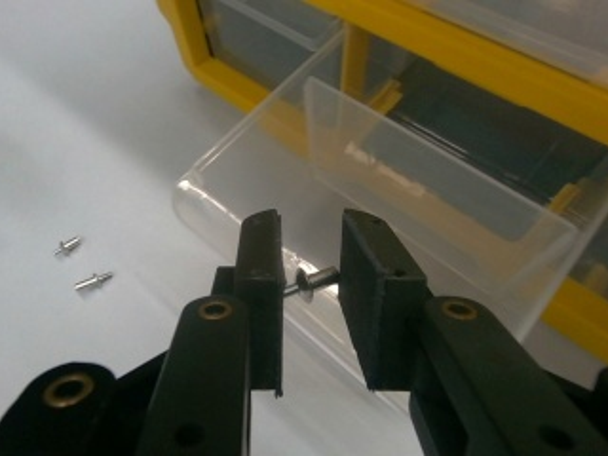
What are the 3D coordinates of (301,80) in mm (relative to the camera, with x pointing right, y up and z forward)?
(-1, 62, 173)

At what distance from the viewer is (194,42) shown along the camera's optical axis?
0.274 m

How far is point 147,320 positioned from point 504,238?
0.184m

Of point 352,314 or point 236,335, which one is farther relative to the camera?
point 352,314

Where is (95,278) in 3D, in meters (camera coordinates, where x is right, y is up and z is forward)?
(-0.124, -0.030, 0.236)

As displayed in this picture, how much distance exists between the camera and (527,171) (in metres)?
0.241

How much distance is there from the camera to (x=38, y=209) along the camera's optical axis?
0.861 ft

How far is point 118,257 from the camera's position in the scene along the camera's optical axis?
24.6cm

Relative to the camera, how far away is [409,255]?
0.281 feet

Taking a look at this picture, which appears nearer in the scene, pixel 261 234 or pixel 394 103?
pixel 261 234

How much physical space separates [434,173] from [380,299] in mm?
105

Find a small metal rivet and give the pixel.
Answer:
[312, 282]

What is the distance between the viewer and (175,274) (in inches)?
9.45

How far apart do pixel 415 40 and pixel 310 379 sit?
0.534 feet

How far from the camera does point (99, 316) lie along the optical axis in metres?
0.229

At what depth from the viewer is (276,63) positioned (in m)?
0.245

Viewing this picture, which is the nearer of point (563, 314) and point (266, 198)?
point (563, 314)

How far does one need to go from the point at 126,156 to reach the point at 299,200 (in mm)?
127
